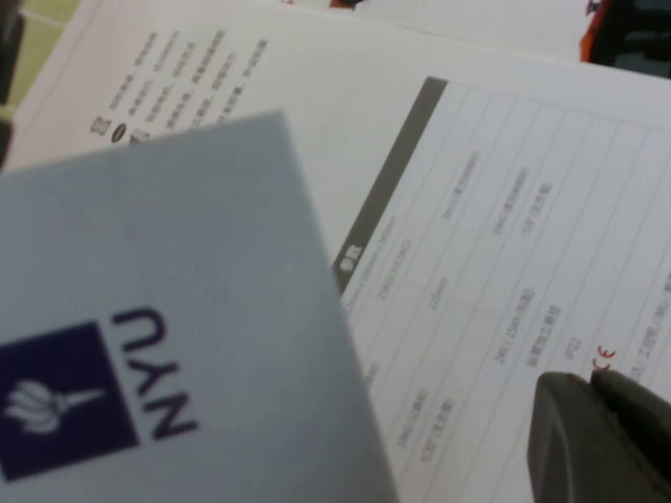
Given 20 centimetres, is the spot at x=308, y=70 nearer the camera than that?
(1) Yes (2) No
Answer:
2
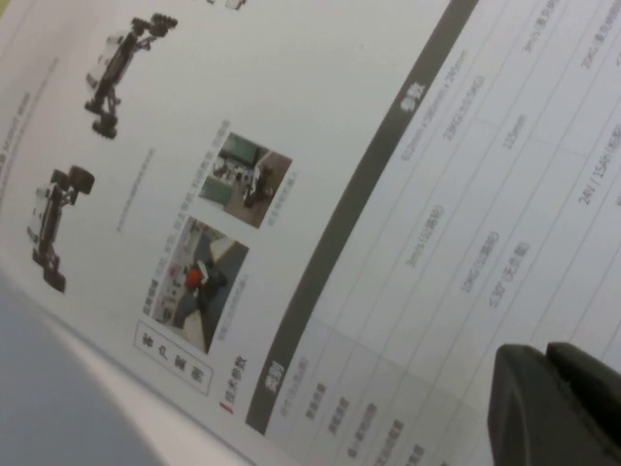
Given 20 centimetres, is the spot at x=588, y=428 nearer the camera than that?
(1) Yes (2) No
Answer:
1
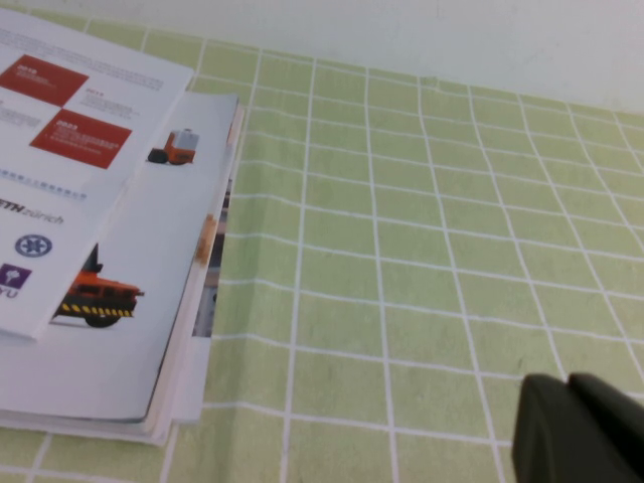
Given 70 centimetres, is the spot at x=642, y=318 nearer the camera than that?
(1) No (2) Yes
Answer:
2
